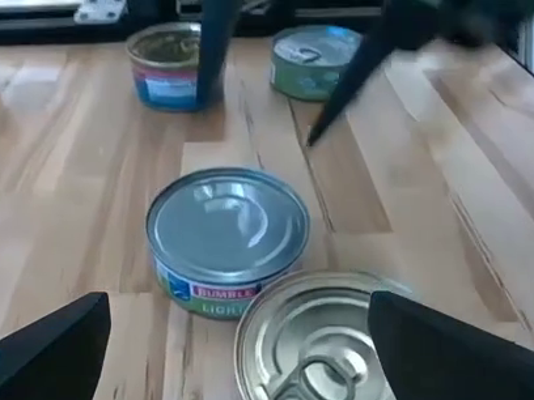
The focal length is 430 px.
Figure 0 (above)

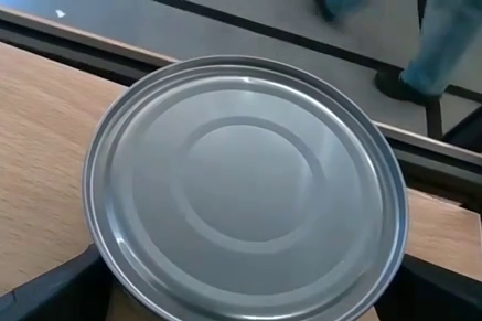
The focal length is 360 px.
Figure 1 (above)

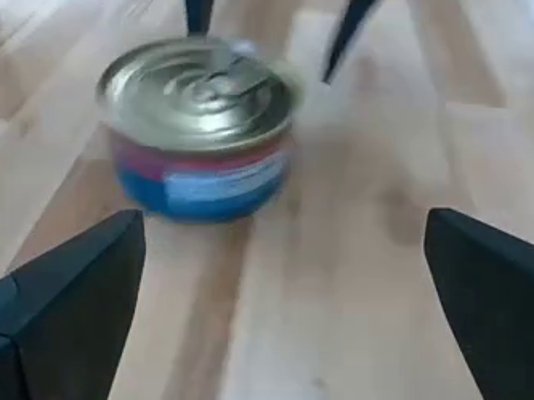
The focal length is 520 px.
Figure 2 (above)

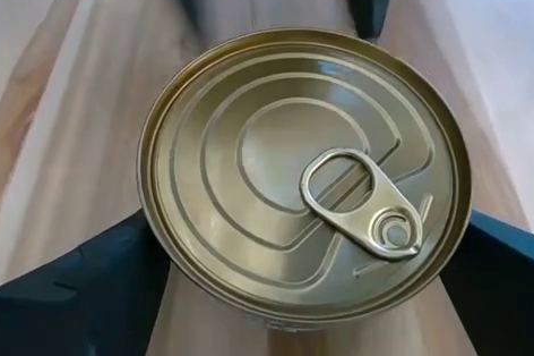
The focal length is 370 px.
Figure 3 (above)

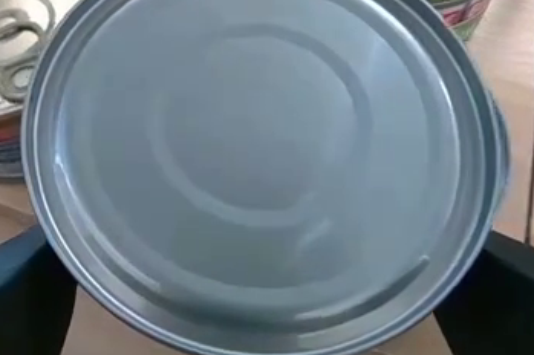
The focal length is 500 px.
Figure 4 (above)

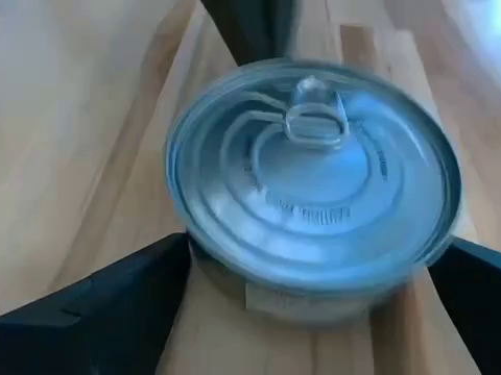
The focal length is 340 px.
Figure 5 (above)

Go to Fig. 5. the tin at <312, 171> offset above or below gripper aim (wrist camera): Up 27 mm
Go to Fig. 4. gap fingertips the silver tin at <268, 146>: 31 mm
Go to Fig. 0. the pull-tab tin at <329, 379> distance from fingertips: 62 mm
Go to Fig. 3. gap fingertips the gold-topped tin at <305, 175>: 29 mm
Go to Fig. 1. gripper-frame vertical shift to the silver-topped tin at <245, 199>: Up 23 mm
